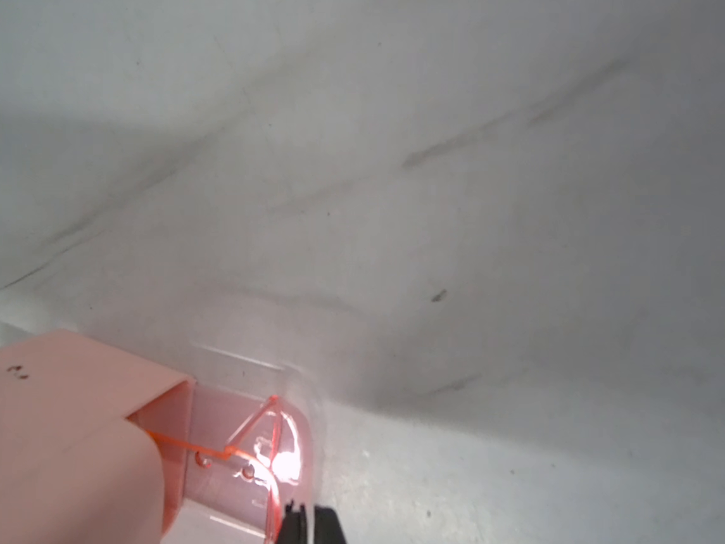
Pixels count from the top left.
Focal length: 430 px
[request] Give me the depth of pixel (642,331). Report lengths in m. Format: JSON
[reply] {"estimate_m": 0.100}
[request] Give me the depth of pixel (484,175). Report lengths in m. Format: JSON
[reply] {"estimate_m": 0.101}
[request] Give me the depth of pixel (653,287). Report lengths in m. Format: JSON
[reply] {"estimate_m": 0.098}
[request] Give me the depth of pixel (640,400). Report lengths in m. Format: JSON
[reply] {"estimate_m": 0.102}
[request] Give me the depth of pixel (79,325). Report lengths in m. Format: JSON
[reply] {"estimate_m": 0.133}
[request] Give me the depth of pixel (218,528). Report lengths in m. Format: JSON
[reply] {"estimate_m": 0.134}
